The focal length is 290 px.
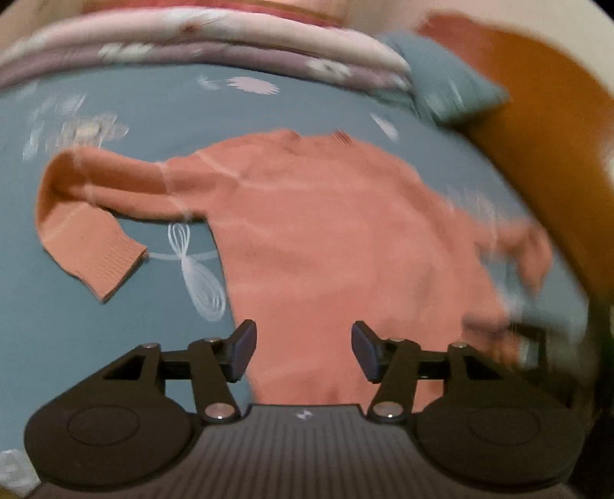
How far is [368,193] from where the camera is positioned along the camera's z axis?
459mm

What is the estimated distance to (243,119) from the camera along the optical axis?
21.06 inches

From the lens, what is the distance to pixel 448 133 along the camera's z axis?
3.163 ft

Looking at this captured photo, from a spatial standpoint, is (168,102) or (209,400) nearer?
(209,400)

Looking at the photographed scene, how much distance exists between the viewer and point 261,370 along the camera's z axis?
0.794 feet

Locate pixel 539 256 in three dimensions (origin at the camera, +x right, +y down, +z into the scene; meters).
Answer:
(0.492, -0.005, 0.448)

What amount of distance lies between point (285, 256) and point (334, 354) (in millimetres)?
124

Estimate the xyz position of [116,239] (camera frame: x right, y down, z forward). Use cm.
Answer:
(-20.7, -2.1, 26.7)

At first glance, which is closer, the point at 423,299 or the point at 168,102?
the point at 423,299

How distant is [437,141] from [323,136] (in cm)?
52.8

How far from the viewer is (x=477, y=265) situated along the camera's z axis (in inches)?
16.25

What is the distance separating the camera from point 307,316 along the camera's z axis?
11.34 inches

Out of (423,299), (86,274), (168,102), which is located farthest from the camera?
(168,102)

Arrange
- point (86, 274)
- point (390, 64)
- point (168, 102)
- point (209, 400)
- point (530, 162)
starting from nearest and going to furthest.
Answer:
point (209, 400) < point (86, 274) < point (168, 102) < point (530, 162) < point (390, 64)

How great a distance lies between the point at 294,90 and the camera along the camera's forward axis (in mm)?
744

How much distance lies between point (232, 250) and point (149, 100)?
484mm

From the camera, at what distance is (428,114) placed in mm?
910

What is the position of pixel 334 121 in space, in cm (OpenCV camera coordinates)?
(7.8, -34.6, 65.9)

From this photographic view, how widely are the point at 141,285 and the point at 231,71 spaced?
2.545 ft

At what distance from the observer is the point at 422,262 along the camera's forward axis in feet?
1.27

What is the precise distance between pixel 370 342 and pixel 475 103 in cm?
115.5

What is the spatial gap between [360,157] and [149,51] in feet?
2.53

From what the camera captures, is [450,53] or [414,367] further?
[450,53]
